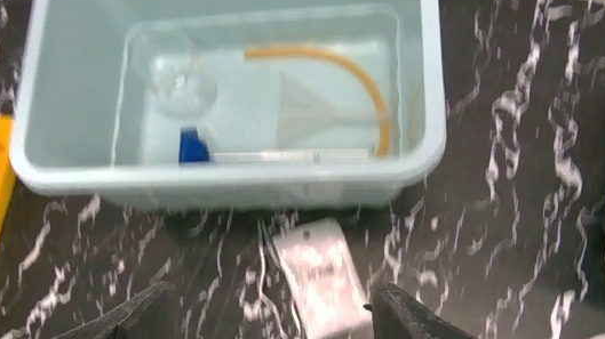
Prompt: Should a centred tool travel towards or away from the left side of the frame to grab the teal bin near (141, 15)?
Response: towards

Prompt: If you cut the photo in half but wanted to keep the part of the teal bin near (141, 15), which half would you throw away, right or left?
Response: right

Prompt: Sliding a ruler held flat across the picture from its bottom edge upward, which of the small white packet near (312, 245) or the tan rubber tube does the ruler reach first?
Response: the small white packet

